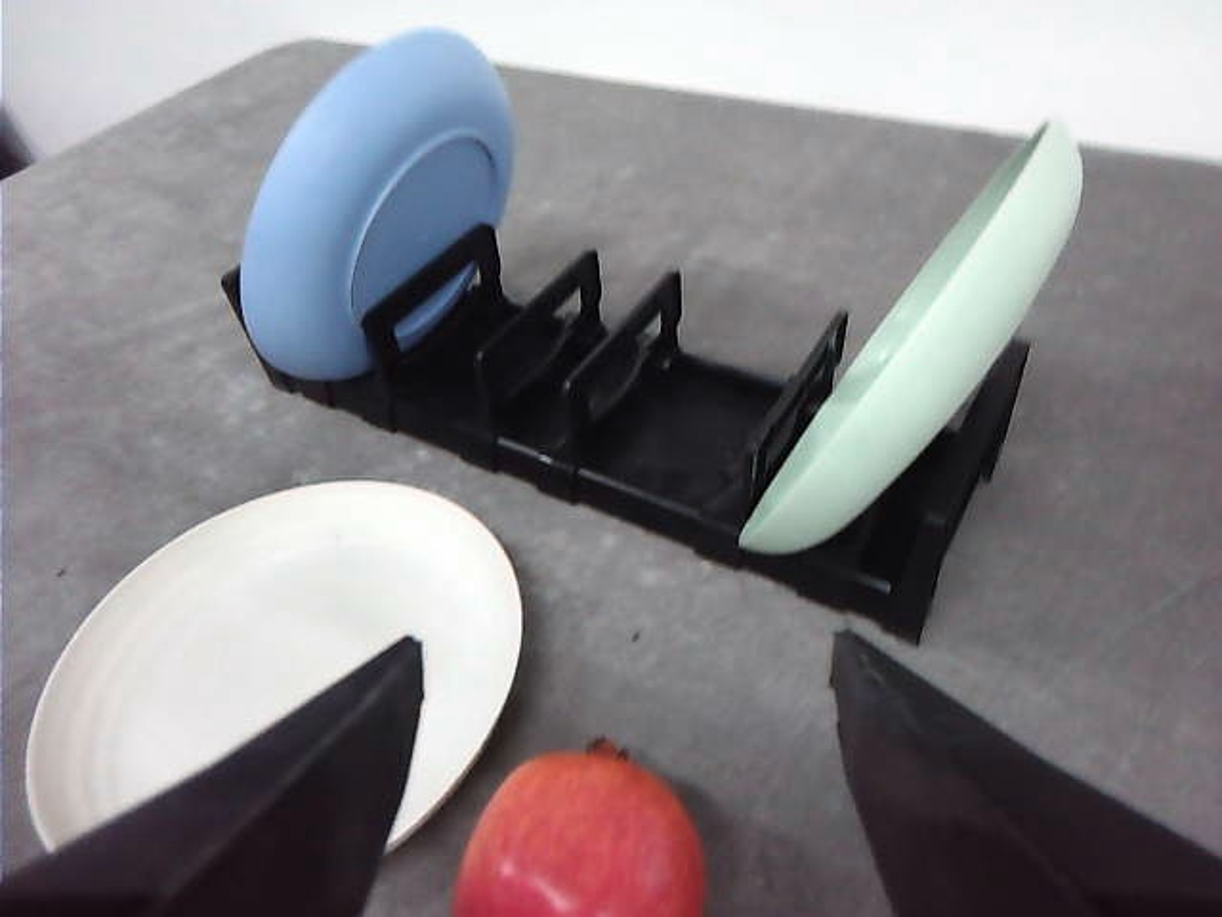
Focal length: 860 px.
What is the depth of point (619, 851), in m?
0.248
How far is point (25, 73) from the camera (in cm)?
125.8
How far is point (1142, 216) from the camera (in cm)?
56.5
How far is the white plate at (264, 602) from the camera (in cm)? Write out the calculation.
Actual size ≈ 20.2 cm
Edge pixels: (55, 665), (515, 663)
Apparent size = √((515 - 55)² + (665 - 663)²) = 460 px
Depth = focal length · actual size / apparent size = 860 · 20.2 / 460 = 37.8 cm
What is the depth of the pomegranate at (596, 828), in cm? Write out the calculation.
Actual size ≈ 6.7 cm
Edge pixels: (476, 828), (694, 828)
Apparent size = 694 - 476 = 218 px
Depth = focal length · actual size / apparent size = 860 · 6.7 / 218 = 26.4 cm
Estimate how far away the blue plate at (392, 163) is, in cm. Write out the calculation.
Actual size ≈ 17.6 cm
Edge pixels: (251, 336), (488, 64)
Apparent size = √((488 - 251)² + (336 - 64)²) = 361 px
Depth = focal length · actual size / apparent size = 860 · 17.6 / 361 = 41.9 cm
